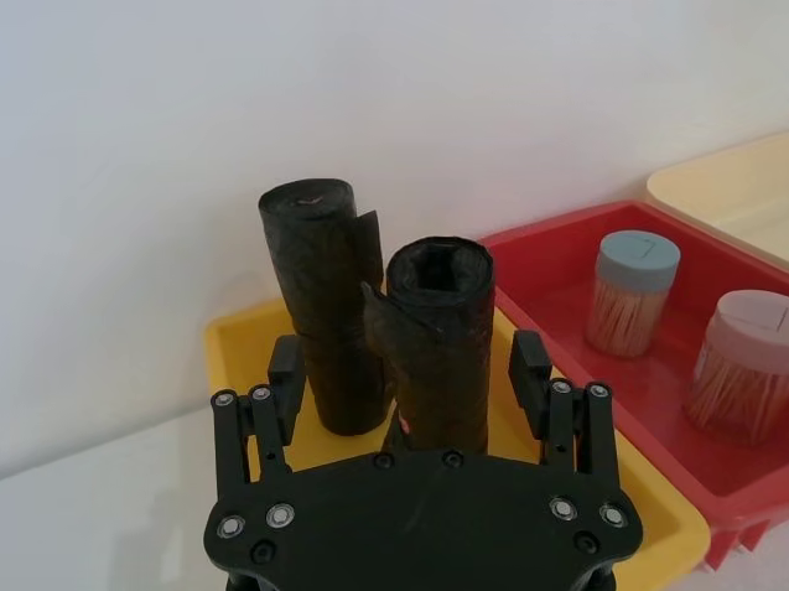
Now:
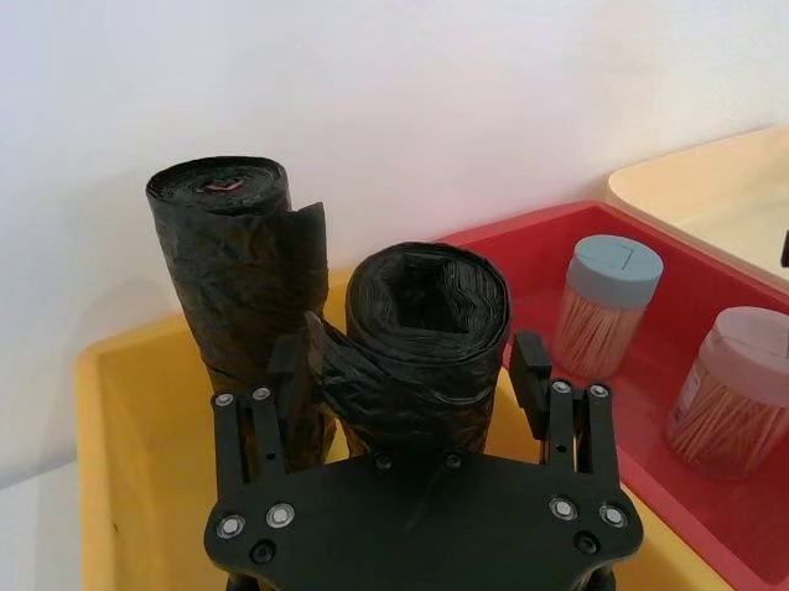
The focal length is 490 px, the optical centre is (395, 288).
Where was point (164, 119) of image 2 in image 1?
[266, 152]
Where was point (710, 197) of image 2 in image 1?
[764, 192]
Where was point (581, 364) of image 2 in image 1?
[611, 345]
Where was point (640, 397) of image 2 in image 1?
[666, 374]
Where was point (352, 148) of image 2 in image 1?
[408, 165]
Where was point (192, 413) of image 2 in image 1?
hidden
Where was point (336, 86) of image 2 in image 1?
[394, 117]
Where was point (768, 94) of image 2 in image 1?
out of view
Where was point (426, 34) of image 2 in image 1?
[467, 69]
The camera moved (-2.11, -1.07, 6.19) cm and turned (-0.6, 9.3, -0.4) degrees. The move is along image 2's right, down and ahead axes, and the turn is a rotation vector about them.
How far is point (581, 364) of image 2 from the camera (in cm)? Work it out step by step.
Same point in image 1: (611, 345)
Lens distortion: small
Without the rotation = (611, 345) rotated by (0.6, -9.3, 0.4) degrees = (521, 338)
Shift in x = 521 - 581 = -60 px
Pixels from centre = 521 - 395 = 126 px
Depth = (focal length * move right - pixels from centre * move ahead) / shift = (490 * (-2.11) - 126 * 6.19) / (-60) = (-1033.9 - 779.94) / (-60) = -1813.84 / (-60) = 30.2 cm
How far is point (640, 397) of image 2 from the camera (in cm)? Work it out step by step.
Same point in image 1: (666, 374)
Lens distortion: small
Without the rotation = (666, 374) rotated by (0.6, -9.3, 0.4) degrees = (569, 364)
Shift in x = 569 - 640 = -71 px
Pixels from centre = 569 - 395 = 174 px
Depth = (focal length * move right - pixels from centre * move ahead) / shift = (490 * (-2.11) - 174 * 6.19) / (-71) = (-1033.9 - 1077.06) / (-71) = -2110.96 / (-71) = 29.7 cm
